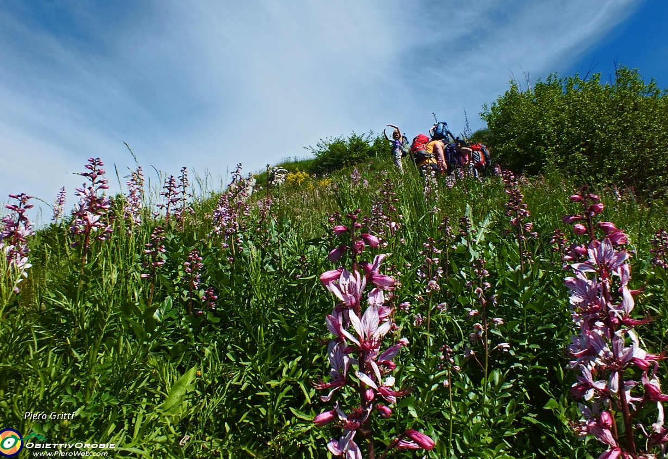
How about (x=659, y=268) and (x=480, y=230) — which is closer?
(x=659, y=268)

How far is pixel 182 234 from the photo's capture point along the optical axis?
3.27m

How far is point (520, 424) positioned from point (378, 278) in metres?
1.62

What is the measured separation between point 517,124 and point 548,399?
85.5 feet

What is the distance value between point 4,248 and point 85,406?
193cm

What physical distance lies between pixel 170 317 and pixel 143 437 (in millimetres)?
966

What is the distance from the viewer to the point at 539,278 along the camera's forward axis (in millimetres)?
2549

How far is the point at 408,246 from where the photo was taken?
317 cm

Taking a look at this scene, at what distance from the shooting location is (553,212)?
178 inches

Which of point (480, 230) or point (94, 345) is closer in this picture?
point (94, 345)

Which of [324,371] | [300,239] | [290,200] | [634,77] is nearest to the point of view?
[324,371]

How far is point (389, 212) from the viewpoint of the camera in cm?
356

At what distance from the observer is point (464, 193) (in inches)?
252

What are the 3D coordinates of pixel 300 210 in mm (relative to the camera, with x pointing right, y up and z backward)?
(-507, 292, -4907)

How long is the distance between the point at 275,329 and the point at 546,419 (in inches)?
65.5

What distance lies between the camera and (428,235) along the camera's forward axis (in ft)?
10.1

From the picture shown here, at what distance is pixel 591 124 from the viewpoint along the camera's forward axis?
18726 millimetres

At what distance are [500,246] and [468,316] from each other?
1499mm

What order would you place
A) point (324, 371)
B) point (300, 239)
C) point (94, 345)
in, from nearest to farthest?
point (94, 345)
point (324, 371)
point (300, 239)

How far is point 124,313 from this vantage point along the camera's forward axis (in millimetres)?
1848

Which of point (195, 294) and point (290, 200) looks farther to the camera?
point (290, 200)

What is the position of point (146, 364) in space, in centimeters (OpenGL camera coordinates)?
(-101, -72, -176)

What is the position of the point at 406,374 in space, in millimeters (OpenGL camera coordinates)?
(404, -806, -1834)
